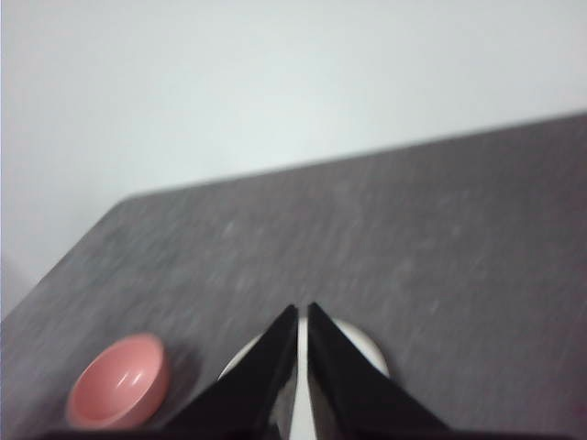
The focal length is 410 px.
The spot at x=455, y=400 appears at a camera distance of 39.6 centimetres.
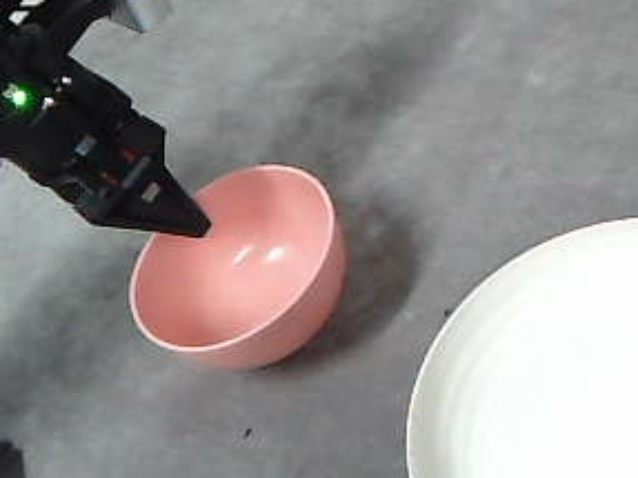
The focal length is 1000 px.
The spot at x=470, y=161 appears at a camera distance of 57.9 centimetres.
